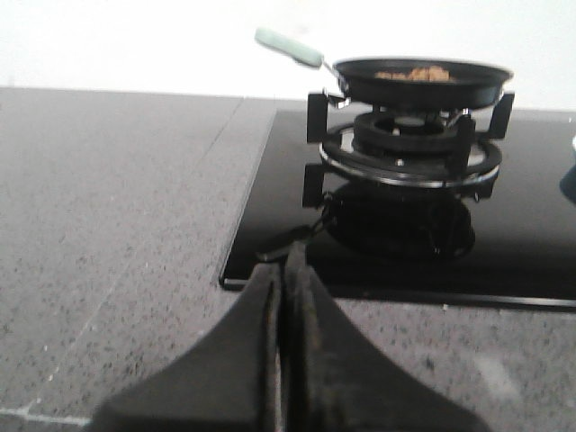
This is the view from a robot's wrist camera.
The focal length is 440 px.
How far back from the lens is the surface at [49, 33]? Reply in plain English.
27.0 inches.
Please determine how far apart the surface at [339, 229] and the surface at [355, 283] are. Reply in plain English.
Close to 2.6 inches.
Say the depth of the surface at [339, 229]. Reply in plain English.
Close to 12.3 inches.
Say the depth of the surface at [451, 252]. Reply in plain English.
Somewhere near 11.4 inches.
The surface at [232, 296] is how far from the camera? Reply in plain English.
Depth: 9.7 inches.
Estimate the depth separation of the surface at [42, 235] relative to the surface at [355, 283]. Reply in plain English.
1.8 inches more distance.
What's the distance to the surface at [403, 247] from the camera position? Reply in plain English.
The surface at [403, 247] sits about 11.5 inches away.
